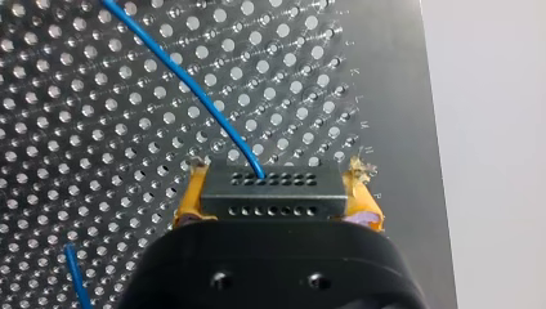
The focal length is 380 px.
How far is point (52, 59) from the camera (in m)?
0.289
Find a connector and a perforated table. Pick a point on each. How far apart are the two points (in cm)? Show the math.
Connector: at (268, 200), depth ≈ 11.3 cm
Perforated table: at (77, 129), depth ≈ 30.7 cm
Offset in the image plane ≈ 15.7 cm
Depth offset = 30.7 − 11.3 = 19.4 cm
Straight-line distance = √(offset in the image plane² + depth offset²) = √(15.7² + 19.4²) = 25.0 cm
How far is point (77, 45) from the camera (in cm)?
28.5
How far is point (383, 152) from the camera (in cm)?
29.5
